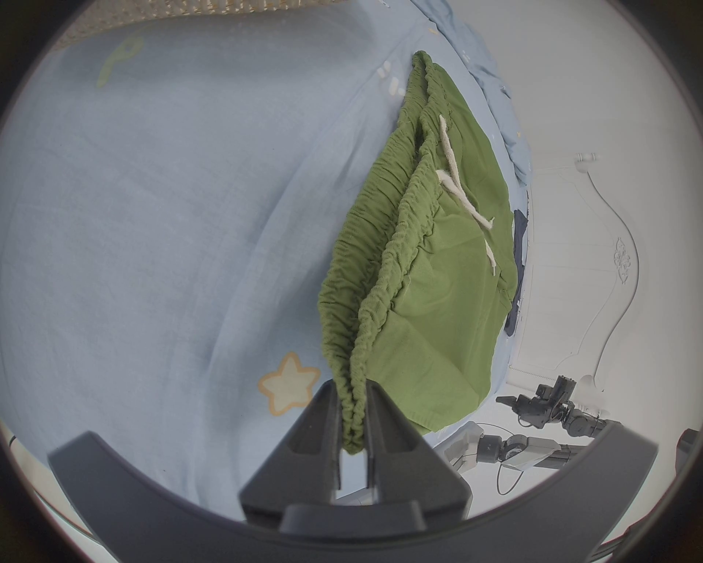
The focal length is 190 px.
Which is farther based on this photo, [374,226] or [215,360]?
[374,226]

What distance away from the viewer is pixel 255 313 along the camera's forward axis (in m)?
0.079

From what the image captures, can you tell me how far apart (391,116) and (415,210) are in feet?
0.296

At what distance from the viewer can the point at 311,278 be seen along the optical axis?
9.4 cm

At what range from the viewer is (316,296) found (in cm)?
9.9

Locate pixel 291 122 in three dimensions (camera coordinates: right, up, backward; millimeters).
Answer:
(-30, 81, -77)

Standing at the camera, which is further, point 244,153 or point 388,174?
point 388,174

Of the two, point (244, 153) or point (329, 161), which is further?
point (329, 161)

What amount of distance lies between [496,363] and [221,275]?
27.97 inches

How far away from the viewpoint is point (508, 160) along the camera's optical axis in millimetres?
479

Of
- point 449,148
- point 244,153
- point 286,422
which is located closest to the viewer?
point 244,153

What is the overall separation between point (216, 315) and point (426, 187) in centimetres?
13.2

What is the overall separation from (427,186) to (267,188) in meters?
0.093

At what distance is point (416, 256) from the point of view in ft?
0.373

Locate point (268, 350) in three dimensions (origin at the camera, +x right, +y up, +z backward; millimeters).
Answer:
(-39, -33, -83)

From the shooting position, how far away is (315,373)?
0.328 feet

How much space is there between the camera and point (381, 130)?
11.3cm

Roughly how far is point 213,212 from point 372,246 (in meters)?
0.077

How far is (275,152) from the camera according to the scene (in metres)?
0.075

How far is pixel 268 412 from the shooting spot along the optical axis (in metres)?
0.084

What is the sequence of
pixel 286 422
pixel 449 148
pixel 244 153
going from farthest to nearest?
pixel 449 148, pixel 286 422, pixel 244 153

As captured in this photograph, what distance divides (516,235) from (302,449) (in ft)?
2.356

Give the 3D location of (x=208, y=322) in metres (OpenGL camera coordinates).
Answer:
(-0.059, -0.017, -0.066)
